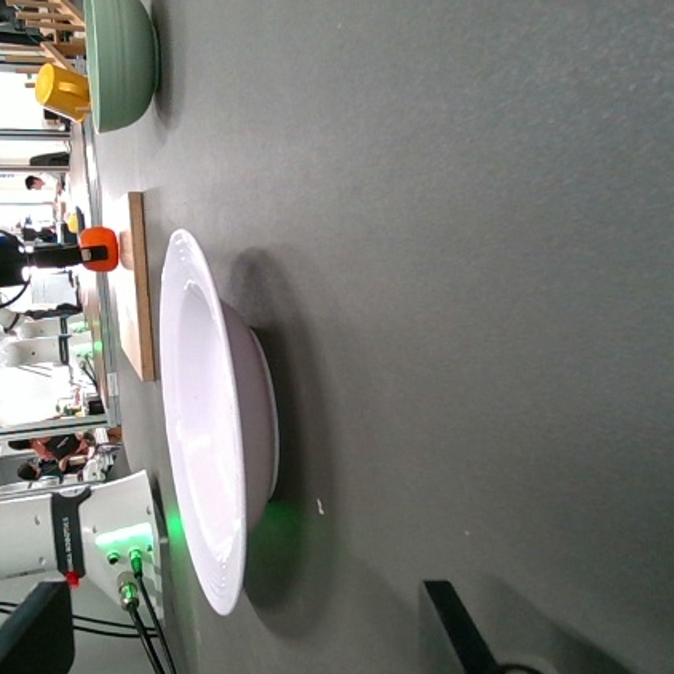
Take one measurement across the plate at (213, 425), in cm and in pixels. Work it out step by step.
True span ≈ 15.8 cm
Edges: (203, 253), (240, 595)
Span in the image = √((240 − 203)² + (595 − 253)²) = 344 px
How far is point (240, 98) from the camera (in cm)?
32.8
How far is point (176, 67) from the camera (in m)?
0.48
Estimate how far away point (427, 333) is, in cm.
18.0
